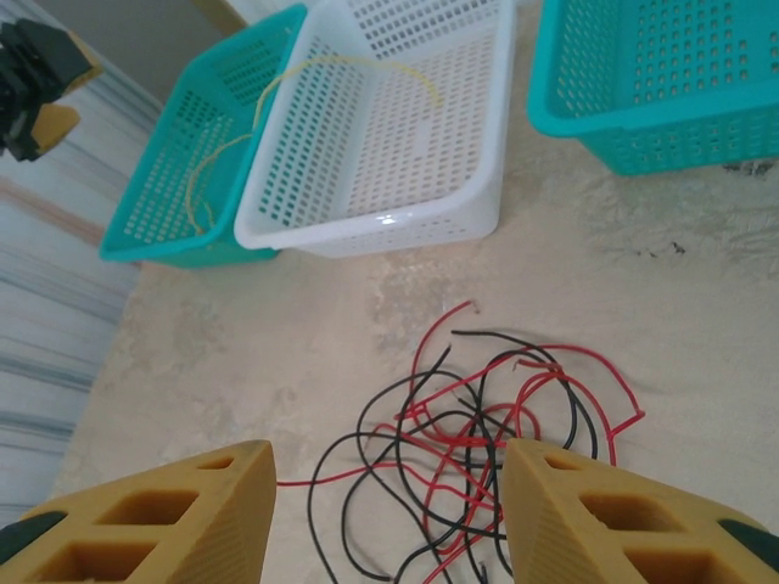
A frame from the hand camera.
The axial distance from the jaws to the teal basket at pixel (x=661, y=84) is 0.359 metres.
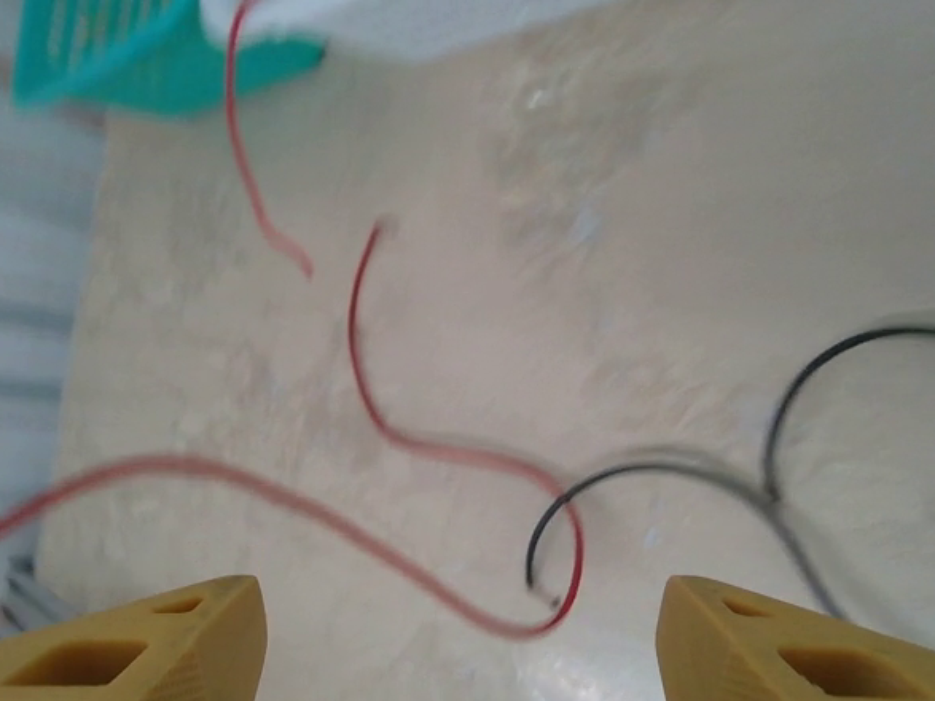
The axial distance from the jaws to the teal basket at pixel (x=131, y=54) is 0.309 metres.
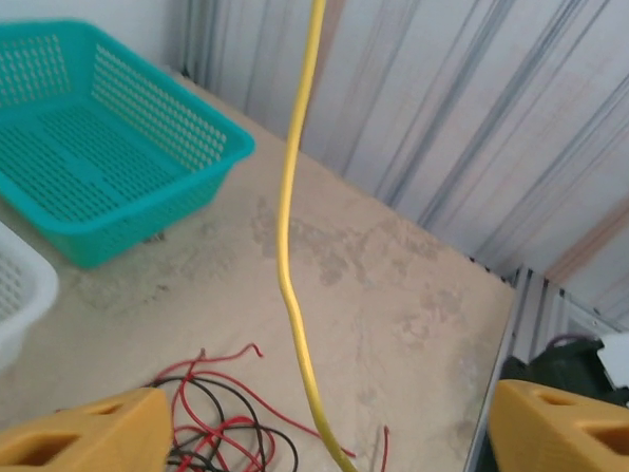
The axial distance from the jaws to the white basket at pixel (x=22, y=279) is 0.208 metres.
